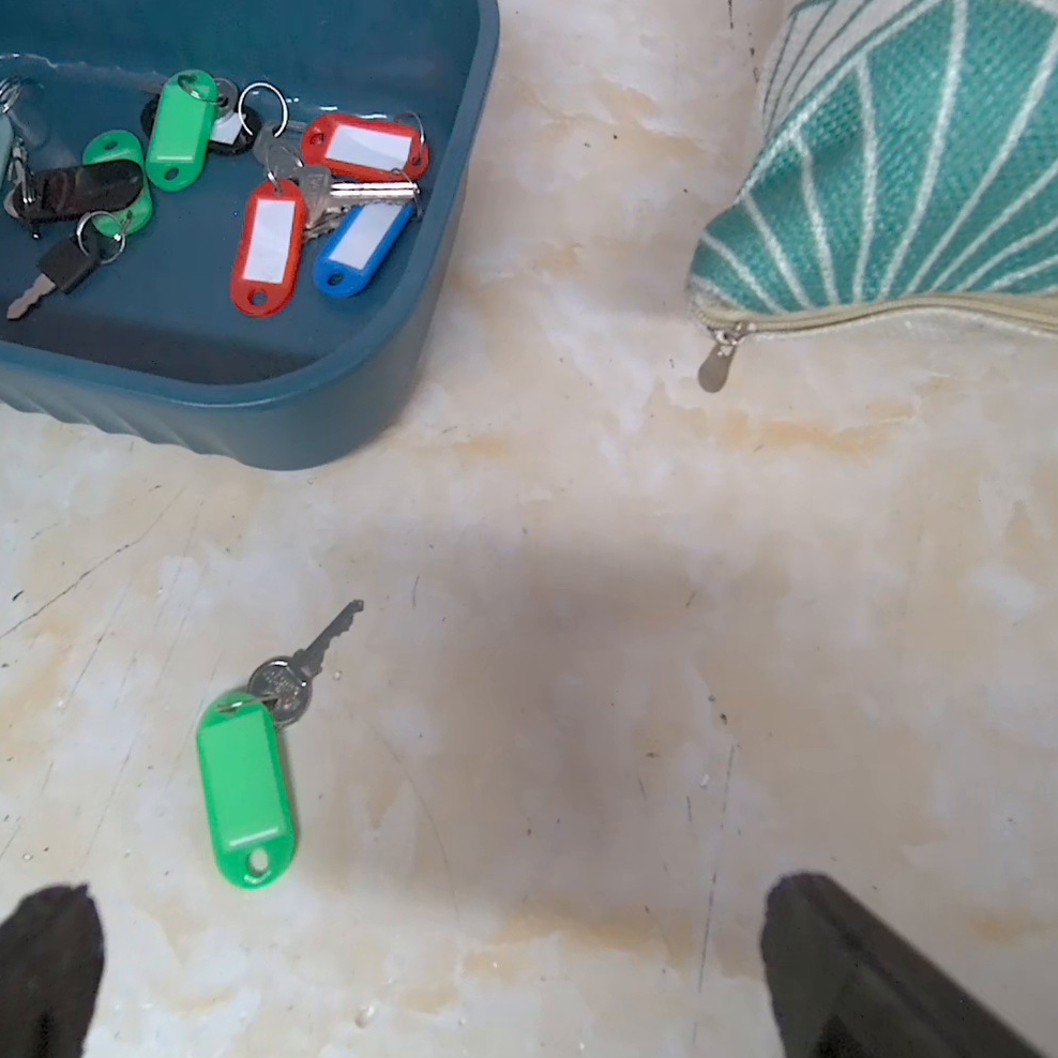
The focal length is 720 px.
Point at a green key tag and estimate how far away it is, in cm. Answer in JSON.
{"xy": [236, 734], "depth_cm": 20.4}
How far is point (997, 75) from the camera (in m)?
0.131
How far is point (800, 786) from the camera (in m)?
0.197
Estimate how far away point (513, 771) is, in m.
0.202
